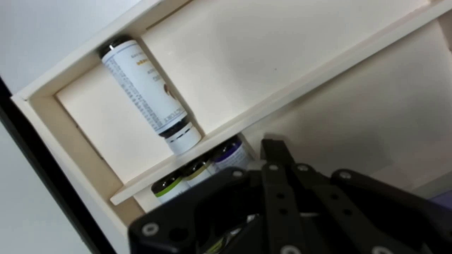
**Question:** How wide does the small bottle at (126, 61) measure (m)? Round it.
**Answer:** 0.02

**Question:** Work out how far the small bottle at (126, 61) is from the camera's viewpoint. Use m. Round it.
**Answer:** 0.15

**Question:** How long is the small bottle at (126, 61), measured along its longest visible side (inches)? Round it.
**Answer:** 3

